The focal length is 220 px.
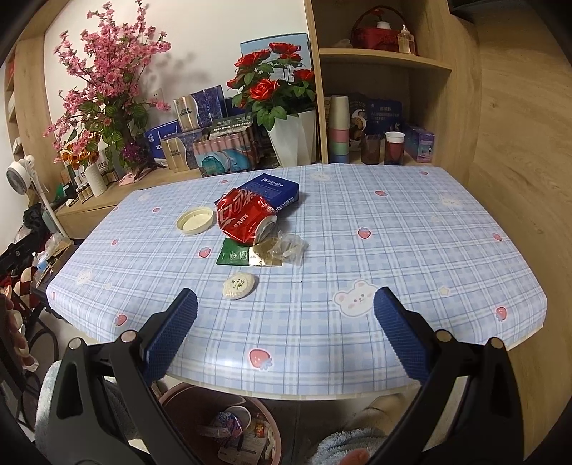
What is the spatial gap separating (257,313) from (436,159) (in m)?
0.766

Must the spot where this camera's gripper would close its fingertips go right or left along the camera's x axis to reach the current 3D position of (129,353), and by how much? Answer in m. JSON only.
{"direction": "left", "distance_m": 0.056}

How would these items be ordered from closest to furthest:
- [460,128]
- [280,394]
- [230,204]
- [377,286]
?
[280,394], [377,286], [230,204], [460,128]

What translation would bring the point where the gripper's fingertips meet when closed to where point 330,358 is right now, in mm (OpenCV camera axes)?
(50, 113, 92)

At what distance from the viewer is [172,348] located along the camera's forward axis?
7.5cm

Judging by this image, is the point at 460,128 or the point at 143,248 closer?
the point at 143,248

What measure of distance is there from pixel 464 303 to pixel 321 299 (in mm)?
223

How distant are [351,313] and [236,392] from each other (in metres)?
0.181

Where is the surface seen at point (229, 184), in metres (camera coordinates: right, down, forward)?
(-0.167, -0.133, 0.625)

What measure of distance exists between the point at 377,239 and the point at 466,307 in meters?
0.199

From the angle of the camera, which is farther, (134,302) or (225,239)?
(225,239)

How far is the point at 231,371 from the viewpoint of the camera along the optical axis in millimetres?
223

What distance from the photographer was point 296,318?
27.1 centimetres

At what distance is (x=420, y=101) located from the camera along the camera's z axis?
644 mm

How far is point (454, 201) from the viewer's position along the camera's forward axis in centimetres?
43.2

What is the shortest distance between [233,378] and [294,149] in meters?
0.624

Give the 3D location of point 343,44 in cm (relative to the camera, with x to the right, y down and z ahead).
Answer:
(15.8, -51.2, 43.7)

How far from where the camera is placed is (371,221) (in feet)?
1.351

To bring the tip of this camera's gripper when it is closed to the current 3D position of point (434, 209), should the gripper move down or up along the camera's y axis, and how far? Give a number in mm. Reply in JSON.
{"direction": "up", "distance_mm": 80}

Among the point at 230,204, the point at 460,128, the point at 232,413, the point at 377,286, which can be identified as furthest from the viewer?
the point at 460,128

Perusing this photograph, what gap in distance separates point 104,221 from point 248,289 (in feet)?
2.174

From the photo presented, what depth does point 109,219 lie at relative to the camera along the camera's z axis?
594 millimetres

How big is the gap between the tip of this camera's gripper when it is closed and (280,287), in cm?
19.3

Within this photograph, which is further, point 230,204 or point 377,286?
point 230,204

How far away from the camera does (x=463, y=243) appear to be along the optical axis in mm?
322

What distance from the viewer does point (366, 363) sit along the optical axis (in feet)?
0.682

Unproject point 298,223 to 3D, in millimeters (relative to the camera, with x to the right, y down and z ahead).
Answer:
(24, -12, 434)
